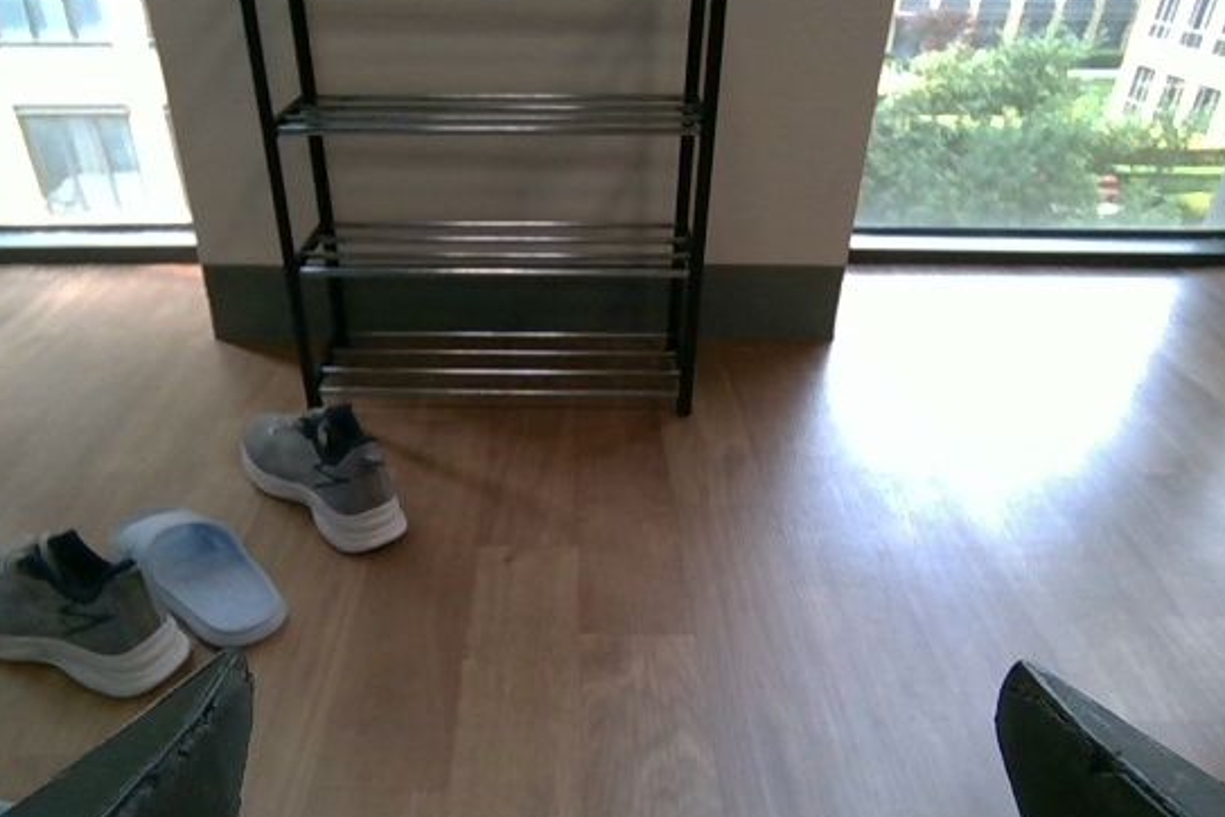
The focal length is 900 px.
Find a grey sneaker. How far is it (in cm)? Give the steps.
Location: (43, 601)
Edge pixels: (51, 665), (89, 546)
Size in pixels = sqrt((89 - 51)^2 + (665 - 546)^2) = 125 px
Real size ≈ 10.5 cm
Depth = focal length * real size / size in pixels = 900 * 10.5 / 125 = 75.6 cm
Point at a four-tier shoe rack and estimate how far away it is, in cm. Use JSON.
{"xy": [350, 353], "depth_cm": 130.4}
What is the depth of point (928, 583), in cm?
89.2
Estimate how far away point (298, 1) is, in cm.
107.5
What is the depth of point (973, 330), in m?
1.383
